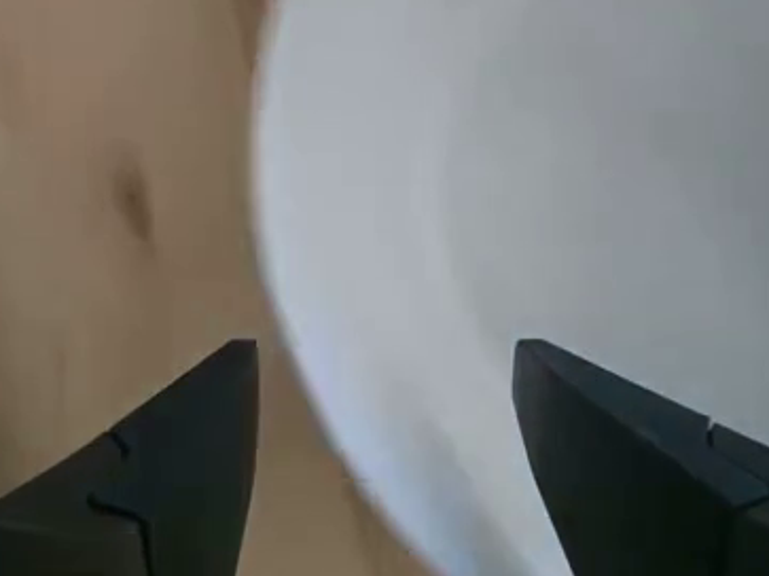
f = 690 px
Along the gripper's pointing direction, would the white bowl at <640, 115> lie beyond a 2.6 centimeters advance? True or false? true
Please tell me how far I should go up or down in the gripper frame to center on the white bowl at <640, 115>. up 3.2 centimeters
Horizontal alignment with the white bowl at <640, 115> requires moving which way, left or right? right
